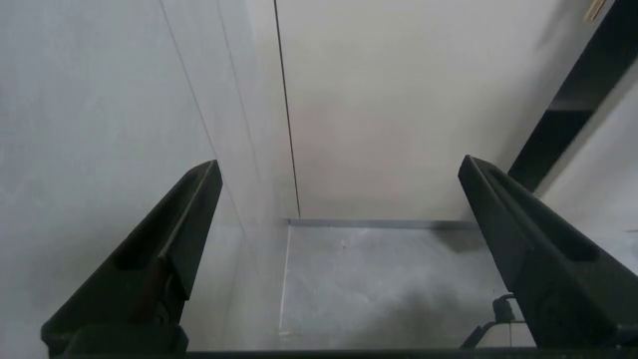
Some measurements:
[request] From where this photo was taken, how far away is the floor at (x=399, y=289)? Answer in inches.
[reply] From the lens, the floor at (x=399, y=289) is about 28.6 in away.
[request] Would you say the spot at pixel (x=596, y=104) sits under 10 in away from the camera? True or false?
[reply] False
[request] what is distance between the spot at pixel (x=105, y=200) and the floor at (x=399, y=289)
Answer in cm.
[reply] Going straight from the spot at pixel (x=105, y=200) to the floor at (x=399, y=289) covers 68.6 cm.
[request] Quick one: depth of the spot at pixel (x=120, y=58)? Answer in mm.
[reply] Along the camera's viewing axis, the spot at pixel (x=120, y=58) is 151 mm out.
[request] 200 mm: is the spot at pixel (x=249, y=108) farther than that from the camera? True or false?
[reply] True
